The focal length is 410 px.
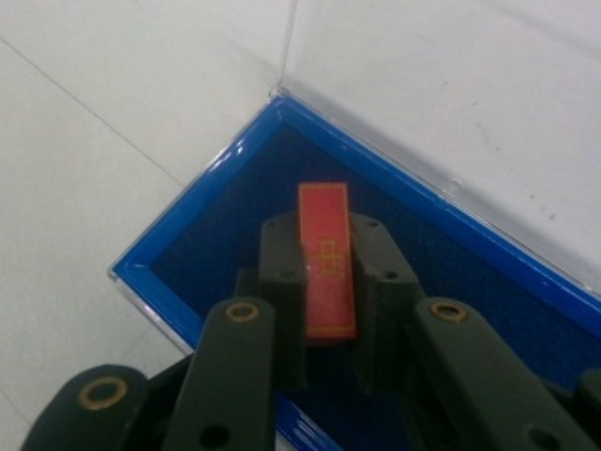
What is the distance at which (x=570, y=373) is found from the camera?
0.111 metres

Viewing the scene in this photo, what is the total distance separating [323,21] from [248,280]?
0.136m

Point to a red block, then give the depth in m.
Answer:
[325,260], 0.091 m

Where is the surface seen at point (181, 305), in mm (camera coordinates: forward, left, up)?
(121, 36, -24)

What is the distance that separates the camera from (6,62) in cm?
17.8

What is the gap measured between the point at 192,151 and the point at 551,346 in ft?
0.438

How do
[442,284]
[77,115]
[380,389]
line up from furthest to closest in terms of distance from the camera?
[77,115] → [442,284] → [380,389]

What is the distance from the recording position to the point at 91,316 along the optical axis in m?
0.138

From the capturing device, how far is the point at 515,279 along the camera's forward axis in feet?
0.393

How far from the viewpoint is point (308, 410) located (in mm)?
111

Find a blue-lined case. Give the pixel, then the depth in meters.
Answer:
[196,226], 0.130 meters

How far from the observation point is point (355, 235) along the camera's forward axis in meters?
0.093

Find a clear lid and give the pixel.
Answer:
[487, 85]

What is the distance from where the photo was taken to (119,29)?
18.0cm

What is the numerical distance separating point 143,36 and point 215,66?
1.53 inches

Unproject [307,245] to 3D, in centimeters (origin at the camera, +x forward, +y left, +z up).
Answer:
(9.2, -0.1, -0.4)

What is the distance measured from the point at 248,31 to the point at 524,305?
0.149 meters

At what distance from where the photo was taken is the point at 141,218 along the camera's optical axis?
14.9cm

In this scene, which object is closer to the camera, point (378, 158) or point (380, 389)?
point (380, 389)

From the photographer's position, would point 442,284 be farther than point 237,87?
No
